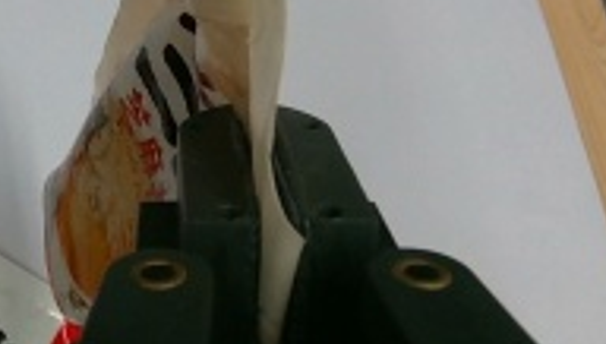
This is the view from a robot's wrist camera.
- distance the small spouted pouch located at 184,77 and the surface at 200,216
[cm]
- 4.6 cm
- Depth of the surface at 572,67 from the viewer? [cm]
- 47.7 cm
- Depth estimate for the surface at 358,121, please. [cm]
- 36.1 cm
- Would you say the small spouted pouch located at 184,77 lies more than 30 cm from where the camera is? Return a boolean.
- false
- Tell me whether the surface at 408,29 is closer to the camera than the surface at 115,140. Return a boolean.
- false
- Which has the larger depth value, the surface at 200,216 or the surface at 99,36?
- the surface at 99,36
